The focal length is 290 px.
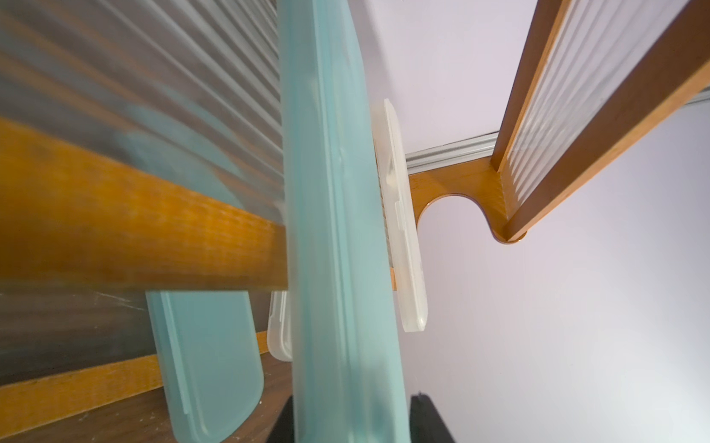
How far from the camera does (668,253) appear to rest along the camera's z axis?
1.644ft

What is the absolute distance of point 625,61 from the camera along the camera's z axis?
0.362 ft

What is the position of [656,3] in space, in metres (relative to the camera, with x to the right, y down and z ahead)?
(0.100, -0.068, 0.094)

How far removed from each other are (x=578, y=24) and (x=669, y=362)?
2.142 ft

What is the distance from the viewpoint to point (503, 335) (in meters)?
0.580

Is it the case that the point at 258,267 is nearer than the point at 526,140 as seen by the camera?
Yes

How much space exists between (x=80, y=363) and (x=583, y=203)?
742 millimetres

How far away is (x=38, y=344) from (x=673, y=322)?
817 millimetres

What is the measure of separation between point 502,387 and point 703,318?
0.366 metres

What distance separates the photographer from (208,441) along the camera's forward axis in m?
0.192

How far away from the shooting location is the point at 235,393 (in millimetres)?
217

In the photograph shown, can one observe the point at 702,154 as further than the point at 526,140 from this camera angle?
Yes

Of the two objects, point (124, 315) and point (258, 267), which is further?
point (124, 315)

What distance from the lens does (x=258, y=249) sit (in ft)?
0.258

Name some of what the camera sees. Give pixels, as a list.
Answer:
- teal pencil case [335,226]

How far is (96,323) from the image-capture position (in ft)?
0.572

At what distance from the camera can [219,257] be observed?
0.068 metres

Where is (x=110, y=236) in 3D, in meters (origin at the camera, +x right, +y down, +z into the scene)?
(-0.039, 0.002, 0.048)
